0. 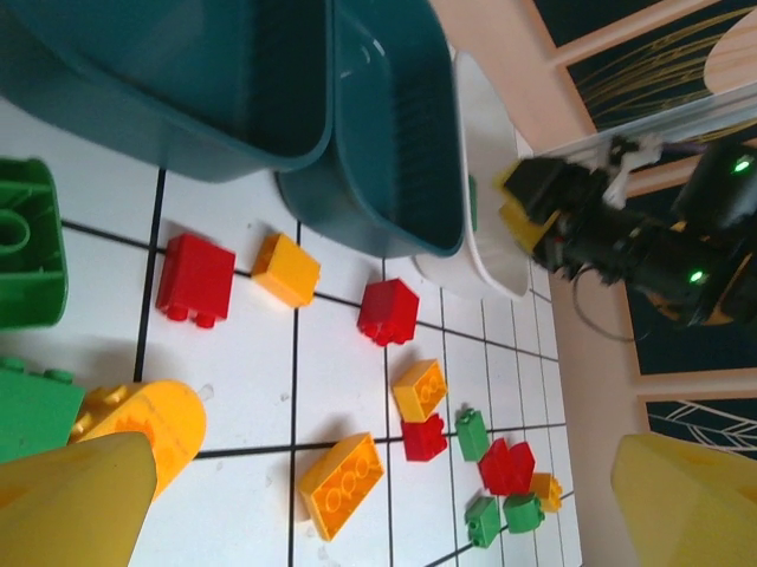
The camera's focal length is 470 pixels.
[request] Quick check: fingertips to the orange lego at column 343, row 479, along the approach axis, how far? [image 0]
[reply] 135 mm.
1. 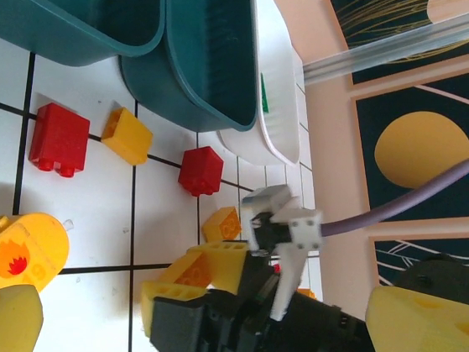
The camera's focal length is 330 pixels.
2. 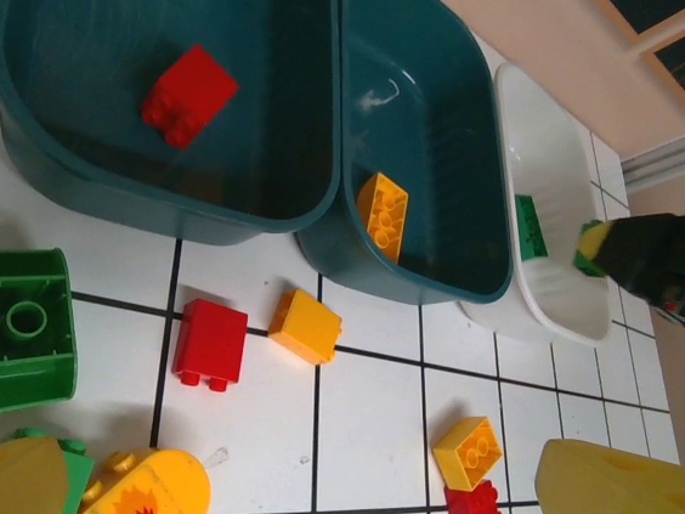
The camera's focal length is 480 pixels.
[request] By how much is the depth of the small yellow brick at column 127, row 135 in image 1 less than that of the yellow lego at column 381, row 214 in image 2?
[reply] 74 mm.
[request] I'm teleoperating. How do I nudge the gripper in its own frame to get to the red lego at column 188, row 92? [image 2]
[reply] Left by 58 mm; up by 52 mm; forward by 204 mm.
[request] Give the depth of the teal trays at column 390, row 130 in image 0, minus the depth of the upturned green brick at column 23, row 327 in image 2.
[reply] 253 mm.
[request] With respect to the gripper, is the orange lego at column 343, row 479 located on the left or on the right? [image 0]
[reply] Left.
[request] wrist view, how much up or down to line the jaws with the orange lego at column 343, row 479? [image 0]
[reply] Down by 162 mm.
